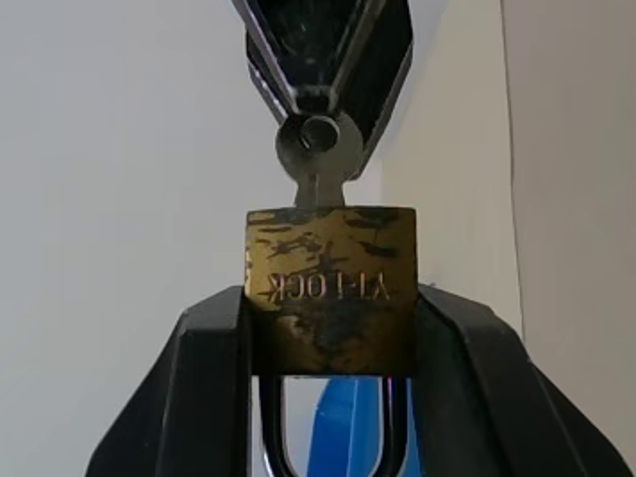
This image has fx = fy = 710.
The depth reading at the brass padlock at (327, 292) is 9.4 cm.
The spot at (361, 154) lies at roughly 10.4 cm from the camera.
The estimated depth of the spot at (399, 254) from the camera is 9.6 cm.
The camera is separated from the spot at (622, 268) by 30.8 cm.
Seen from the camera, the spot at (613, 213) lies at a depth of 32.4 cm.
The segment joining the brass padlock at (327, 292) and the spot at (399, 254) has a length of 1.1 cm.
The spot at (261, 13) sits 9.8 cm from the camera.
